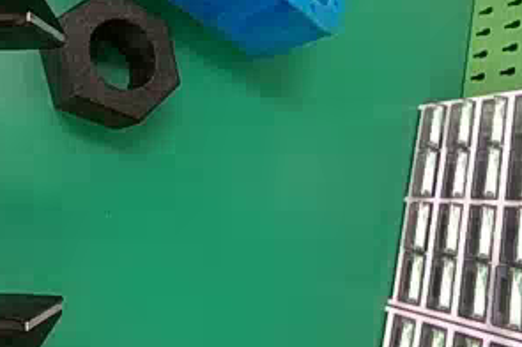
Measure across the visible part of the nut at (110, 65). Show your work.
Actual size ≈ 9.0 cm
Edge pixels: (83, 116), (142, 9)
Size in the image = sqrt((142 - 83)^2 + (116 - 9)^2) = 122 px
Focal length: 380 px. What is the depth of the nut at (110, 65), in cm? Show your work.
Depth = focal length * actual size / size in the image = 380 * 9.0 / 122 = 28.0 cm
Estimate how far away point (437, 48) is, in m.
0.687
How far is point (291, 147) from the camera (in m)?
0.449
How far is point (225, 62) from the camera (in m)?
0.391
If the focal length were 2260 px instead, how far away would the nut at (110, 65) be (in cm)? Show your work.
Depth = focal length * actual size / size in the image = 2260 * 9.0 / 122 = 166.7 cm
